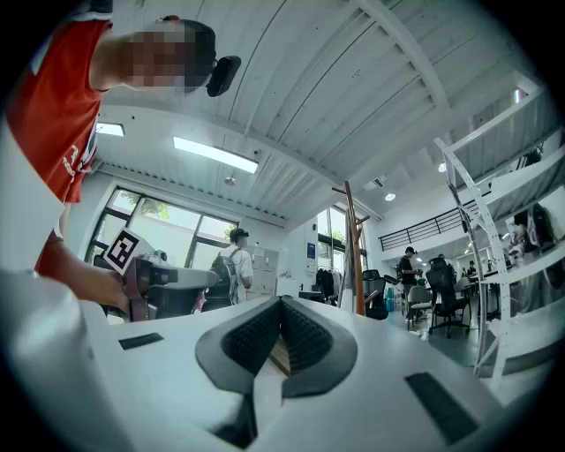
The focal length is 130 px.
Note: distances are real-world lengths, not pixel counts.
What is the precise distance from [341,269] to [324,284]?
108.3 cm

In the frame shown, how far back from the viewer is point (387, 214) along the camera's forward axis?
5504 millimetres

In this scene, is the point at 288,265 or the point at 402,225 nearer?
the point at 288,265

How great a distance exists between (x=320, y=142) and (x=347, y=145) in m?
0.40

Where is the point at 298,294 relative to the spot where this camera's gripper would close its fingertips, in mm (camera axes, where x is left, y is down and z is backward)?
(-360, 1520, -2734)

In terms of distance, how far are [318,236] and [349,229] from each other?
339.9 centimetres

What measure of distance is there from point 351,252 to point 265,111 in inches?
69.46

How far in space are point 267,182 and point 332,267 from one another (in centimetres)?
318.5

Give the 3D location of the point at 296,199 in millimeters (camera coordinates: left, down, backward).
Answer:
(-273, -546, -2799)

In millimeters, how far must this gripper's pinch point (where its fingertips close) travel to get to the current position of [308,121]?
1897

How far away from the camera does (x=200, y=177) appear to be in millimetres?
2337

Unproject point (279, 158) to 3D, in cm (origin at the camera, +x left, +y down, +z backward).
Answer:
(5.5, -93.6, -174.4)

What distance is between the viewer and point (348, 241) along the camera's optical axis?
0.67 m

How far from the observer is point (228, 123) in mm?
1412

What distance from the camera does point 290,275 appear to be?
3024 millimetres

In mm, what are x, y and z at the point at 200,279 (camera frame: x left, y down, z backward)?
(136, 89, -192)

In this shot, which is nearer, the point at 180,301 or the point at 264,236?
the point at 180,301

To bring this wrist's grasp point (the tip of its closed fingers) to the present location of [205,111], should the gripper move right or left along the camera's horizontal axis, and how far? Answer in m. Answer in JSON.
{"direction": "left", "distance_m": 1.010}

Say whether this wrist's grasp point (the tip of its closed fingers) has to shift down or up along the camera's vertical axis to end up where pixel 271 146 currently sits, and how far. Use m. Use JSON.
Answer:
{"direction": "up", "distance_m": 1.105}

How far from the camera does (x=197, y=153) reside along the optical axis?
146.7 cm

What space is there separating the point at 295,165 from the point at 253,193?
1.21 metres

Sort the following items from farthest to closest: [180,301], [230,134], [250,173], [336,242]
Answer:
[336,242]
[250,173]
[230,134]
[180,301]

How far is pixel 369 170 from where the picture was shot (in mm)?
1661

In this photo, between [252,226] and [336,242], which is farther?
[336,242]

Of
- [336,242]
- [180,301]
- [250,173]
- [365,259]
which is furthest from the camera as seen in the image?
[365,259]

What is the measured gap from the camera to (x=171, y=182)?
244.2 centimetres

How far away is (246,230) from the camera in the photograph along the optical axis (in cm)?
300.8
